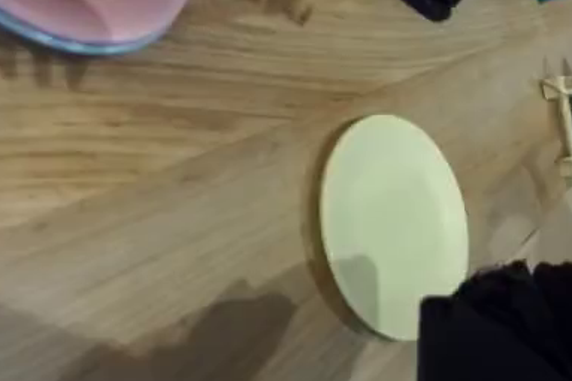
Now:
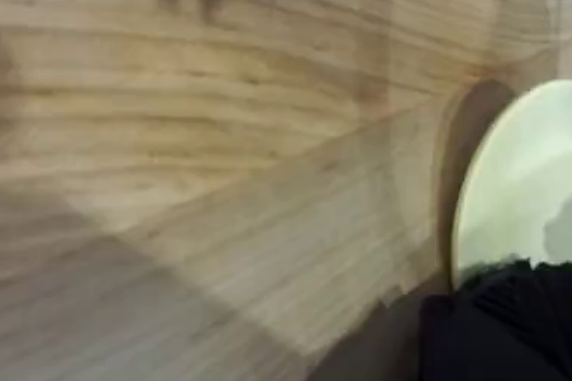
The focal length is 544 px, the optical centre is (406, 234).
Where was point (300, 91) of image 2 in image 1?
[157, 128]
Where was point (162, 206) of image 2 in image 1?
[47, 208]
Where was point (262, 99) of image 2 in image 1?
[123, 136]
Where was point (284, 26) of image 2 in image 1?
[139, 86]
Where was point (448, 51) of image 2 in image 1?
[305, 85]
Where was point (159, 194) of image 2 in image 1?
[44, 201]
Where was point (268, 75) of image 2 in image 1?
[127, 120]
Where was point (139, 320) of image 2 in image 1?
[35, 278]
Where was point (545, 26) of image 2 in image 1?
[423, 52]
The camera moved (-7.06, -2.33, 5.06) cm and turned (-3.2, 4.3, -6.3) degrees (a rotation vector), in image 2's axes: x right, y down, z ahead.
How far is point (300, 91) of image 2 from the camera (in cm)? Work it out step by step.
In image 1: (157, 128)
Lens distortion: small
With the camera's turn undone = (157, 128) rotated by (3.2, -4.3, 6.3) degrees = (118, 61)
Disparity in x = 118 - 300 = -182 px
Pixels from centre = 118 - 406 = -288 px
Depth = (focal length * move right - pixels from centre * move ahead) / disparity = (544 * (-7.06) - (-288) * 5.06) / (-182) = (-3840.64 - (-1457.28)) / (-182) = -2383.36 / (-182) = 13.1 cm
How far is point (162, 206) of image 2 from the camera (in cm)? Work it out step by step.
In image 1: (47, 208)
Lens distortion: small
With the camera's turn undone = (47, 208) rotated by (3.2, -4.3, 6.3) degrees = (-10, 131)
Disparity in x = -10 - 162 = -172 px
Pixels from centre = -10 - 406 = -416 px
Depth = (focal length * move right - pixels from centre * move ahead) / disparity = (544 * (-7.06) - (-416) * 5.06) / (-172) = (-3840.64 - (-2104.96)) / (-172) = -1735.68 / (-172) = 10.1 cm
